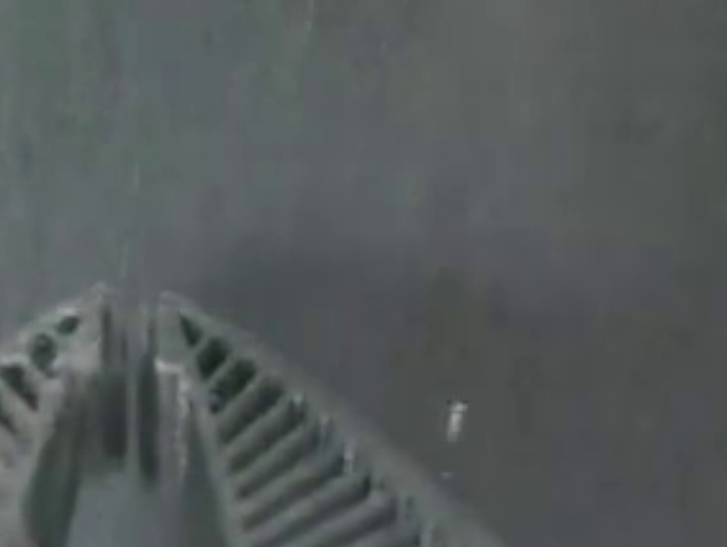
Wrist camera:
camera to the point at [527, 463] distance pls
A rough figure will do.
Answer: ~16 cm.
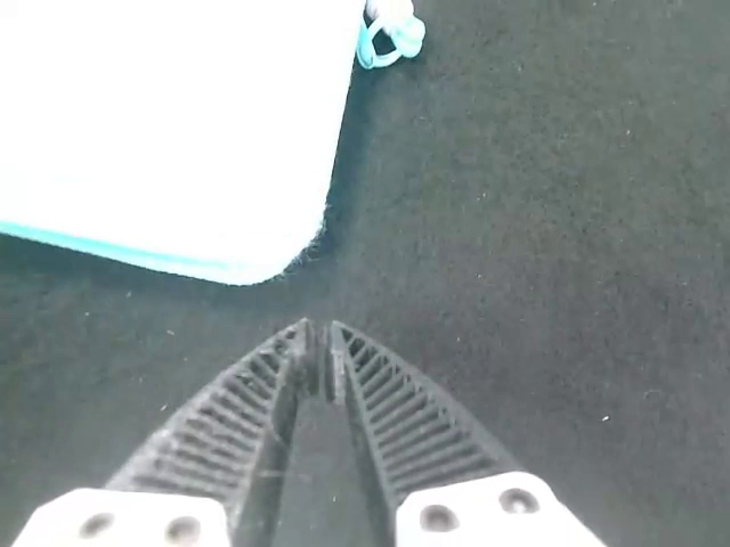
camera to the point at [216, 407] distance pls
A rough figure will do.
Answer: ~10 cm.
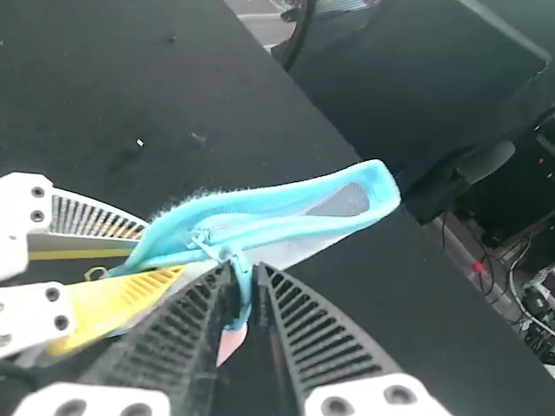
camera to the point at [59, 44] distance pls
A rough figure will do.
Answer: ~45 cm.
